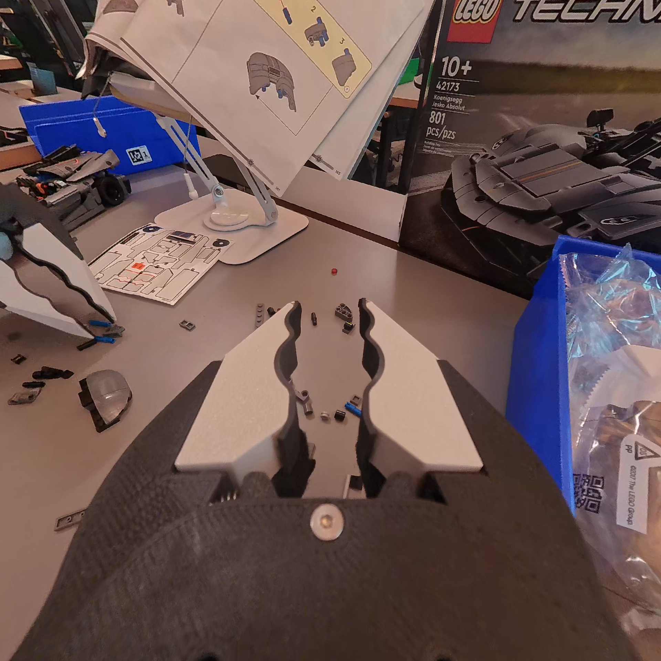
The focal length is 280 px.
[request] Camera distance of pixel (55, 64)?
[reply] 3041 millimetres
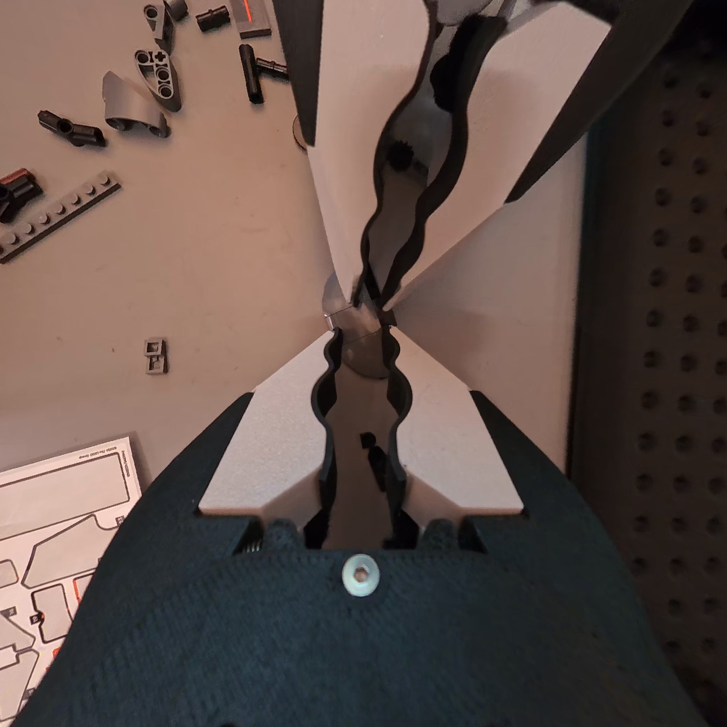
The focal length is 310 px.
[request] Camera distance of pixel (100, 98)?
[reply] 148 millimetres
